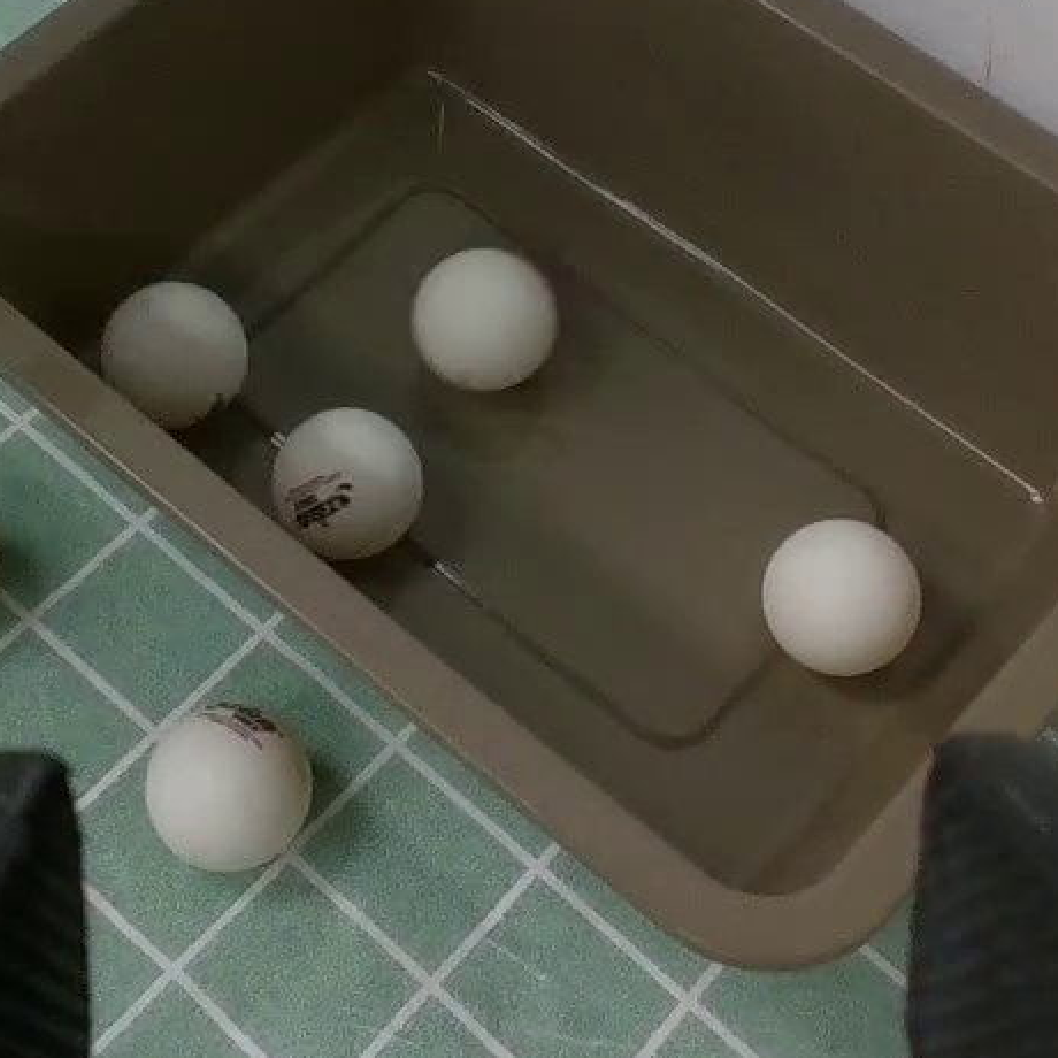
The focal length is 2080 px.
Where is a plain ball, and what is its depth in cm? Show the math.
Position in the image: (845, 580)
Opposite edges: (764, 598), (921, 598)
Span in the image = 921 - 764 = 157 px
Real span ≈ 3.9 cm
Depth = focal length × real span / span in the image = 2080 × 3.9 / 157 = 51.7 cm
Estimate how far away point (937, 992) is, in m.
0.113
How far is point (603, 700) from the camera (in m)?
0.542
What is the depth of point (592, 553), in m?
0.565
